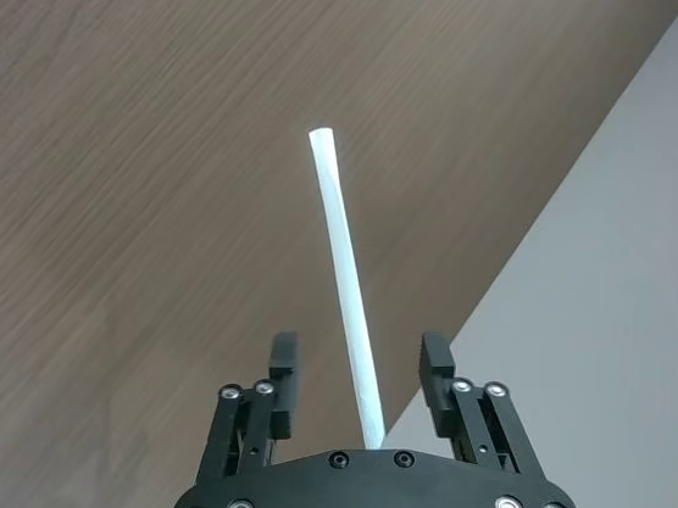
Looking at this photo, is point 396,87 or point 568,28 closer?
point 396,87

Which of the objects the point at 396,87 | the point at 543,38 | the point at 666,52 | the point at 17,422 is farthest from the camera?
the point at 666,52

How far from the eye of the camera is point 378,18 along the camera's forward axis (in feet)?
1.141

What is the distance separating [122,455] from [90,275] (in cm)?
16.3

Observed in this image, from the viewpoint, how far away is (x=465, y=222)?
57.6 cm

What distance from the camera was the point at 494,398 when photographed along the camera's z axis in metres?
0.154

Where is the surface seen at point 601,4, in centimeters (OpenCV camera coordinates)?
(31.9, -30.3, 57.4)

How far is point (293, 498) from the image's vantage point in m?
0.118

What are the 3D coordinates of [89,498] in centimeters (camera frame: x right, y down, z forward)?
(-18.7, 18.4, 35.8)

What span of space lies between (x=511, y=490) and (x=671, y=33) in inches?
33.08

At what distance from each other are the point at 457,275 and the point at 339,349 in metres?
0.206

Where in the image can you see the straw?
[345,277]

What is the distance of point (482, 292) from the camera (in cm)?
70.7

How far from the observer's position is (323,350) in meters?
0.493

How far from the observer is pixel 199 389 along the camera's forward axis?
1.286ft

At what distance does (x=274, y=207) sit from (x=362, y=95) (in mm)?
111

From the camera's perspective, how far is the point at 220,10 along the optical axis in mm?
265

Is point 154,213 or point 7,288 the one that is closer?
point 7,288
